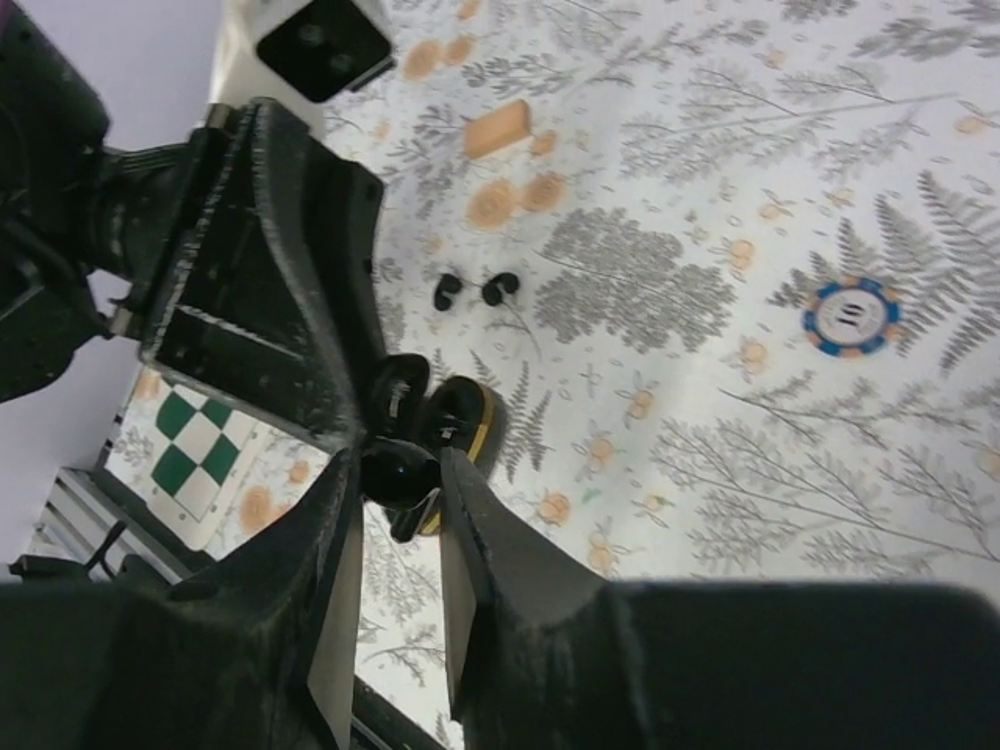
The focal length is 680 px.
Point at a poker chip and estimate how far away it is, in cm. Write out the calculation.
Location: (852, 316)
Opposite edges: (852, 277), (852, 357)
Span in the image = 357 - 277 = 80 px
Real span ≈ 4.0 cm
Depth = focal length × real span / span in the image = 680 × 4.0 / 80 = 34.0 cm
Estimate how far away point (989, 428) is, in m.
0.280
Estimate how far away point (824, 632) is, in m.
0.032
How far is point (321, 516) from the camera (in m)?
0.103
